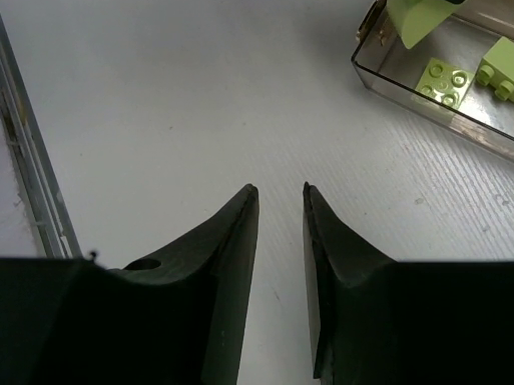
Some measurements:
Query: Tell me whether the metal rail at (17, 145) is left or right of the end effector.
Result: left
